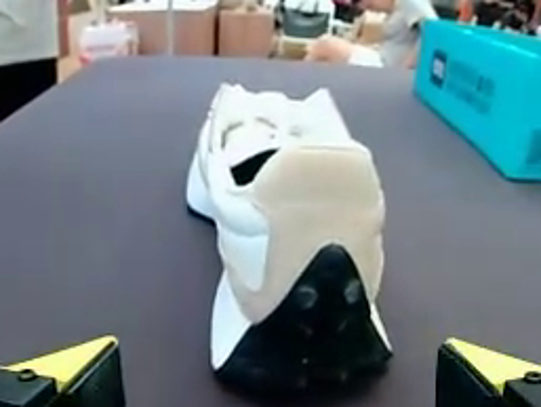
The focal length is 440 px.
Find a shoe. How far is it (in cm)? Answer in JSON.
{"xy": [287, 188], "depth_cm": 17.1}
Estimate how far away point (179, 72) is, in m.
0.815
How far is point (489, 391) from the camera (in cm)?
7.5
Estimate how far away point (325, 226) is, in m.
0.173
